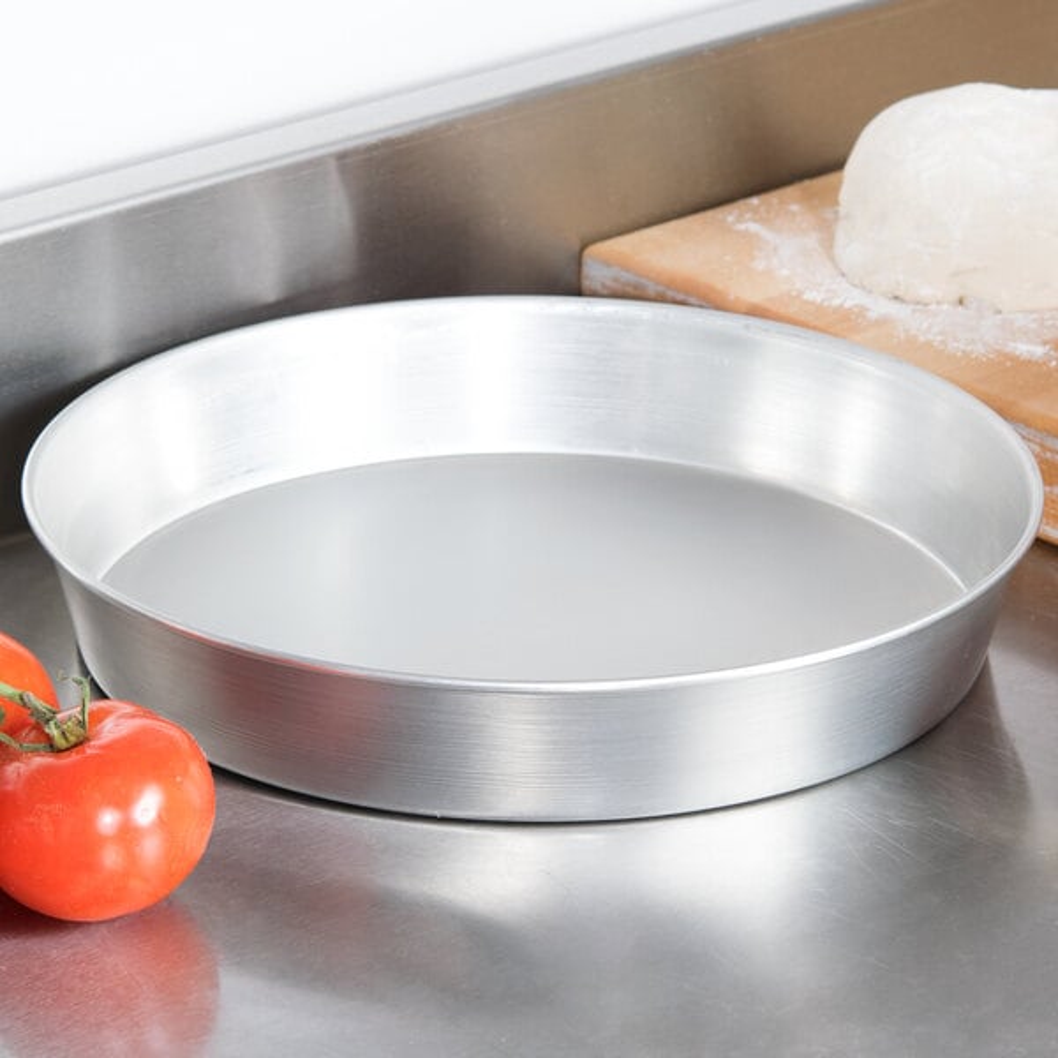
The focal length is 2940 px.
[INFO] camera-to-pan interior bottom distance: 0.935 meters
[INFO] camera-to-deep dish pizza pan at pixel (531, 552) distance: 0.946 meters
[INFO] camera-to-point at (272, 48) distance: 1.026 meters
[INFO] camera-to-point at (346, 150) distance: 1.011 meters
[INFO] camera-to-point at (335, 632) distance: 0.894 meters
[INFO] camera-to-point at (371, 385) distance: 1.014 meters
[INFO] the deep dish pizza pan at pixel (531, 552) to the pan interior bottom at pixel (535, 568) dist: 0.012 meters
